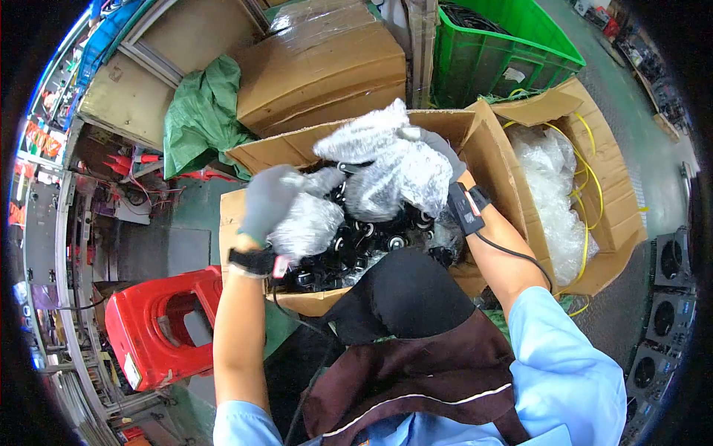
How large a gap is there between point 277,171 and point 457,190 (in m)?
0.253

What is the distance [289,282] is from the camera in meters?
0.538

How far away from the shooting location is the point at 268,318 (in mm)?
754

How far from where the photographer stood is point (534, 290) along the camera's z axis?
223 mm

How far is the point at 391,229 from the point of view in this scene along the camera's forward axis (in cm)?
55.4

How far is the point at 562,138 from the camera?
401 millimetres

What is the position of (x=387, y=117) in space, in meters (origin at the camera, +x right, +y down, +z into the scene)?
(0.042, -0.158, 0.292)

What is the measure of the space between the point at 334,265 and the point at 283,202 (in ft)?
0.800

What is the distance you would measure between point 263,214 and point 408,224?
376 mm

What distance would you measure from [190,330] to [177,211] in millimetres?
601

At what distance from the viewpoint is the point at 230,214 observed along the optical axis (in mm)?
537

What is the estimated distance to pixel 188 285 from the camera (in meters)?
0.594

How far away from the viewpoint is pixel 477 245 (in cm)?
30.1

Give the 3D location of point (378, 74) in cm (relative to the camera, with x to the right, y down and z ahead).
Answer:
(4.7, -34.7, 42.3)

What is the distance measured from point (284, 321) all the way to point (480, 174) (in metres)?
0.742

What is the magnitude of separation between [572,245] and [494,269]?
0.359 m

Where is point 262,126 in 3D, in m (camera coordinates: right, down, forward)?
(-0.228, -0.247, 0.472)

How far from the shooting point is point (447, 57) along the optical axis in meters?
0.464
